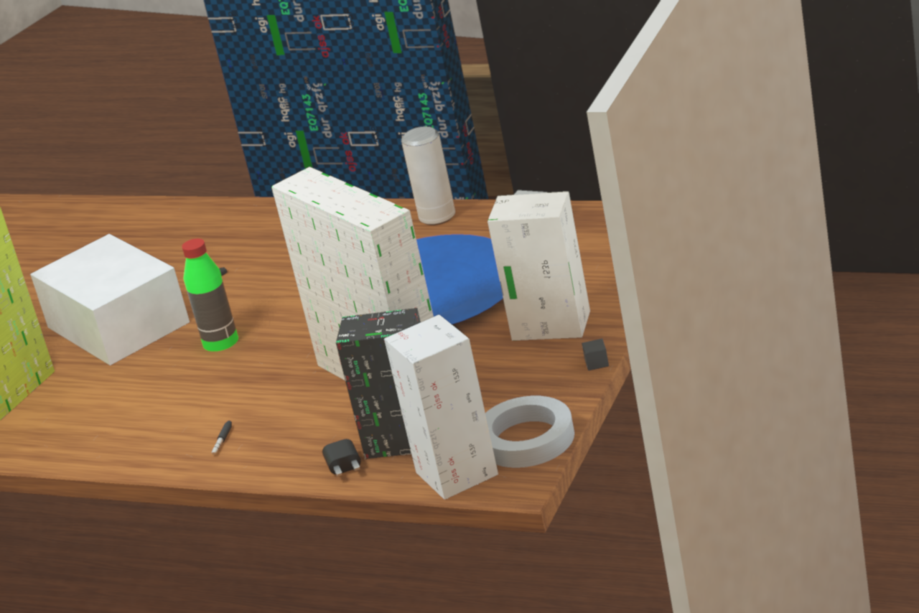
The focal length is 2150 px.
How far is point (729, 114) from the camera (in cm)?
248.3
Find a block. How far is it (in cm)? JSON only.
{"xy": [595, 354], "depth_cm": 263.7}
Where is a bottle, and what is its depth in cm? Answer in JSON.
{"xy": [208, 298], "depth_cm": 282.1}
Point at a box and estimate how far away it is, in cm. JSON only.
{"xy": [539, 265], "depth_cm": 267.5}
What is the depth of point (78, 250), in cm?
299.6
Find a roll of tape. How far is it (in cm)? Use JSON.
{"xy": [533, 446], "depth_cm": 248.5}
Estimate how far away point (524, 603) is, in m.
3.439
